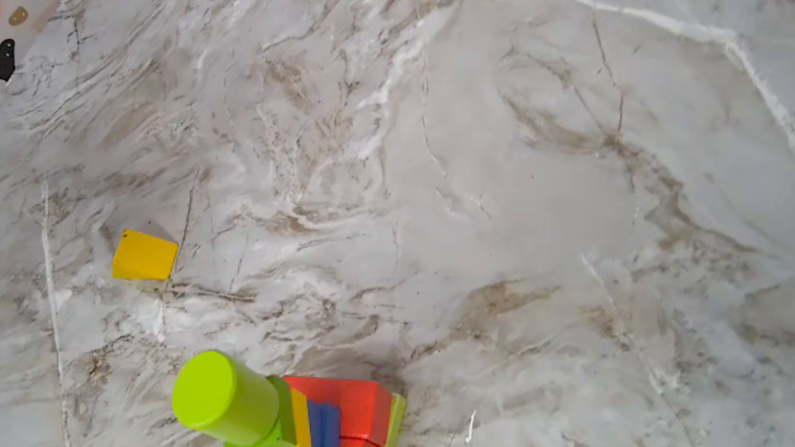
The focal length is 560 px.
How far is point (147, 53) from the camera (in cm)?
56.0
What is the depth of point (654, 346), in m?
0.309
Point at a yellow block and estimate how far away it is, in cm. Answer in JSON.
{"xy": [147, 258], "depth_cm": 43.6}
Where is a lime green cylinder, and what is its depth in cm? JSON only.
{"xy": [224, 399], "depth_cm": 21.4}
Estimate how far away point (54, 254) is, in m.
0.492
